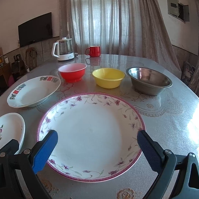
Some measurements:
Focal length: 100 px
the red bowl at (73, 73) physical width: 9 centimeters
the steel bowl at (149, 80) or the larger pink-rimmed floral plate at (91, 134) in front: the larger pink-rimmed floral plate
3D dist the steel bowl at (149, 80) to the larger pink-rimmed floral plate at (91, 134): 31 centimeters
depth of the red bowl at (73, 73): 33 centimeters
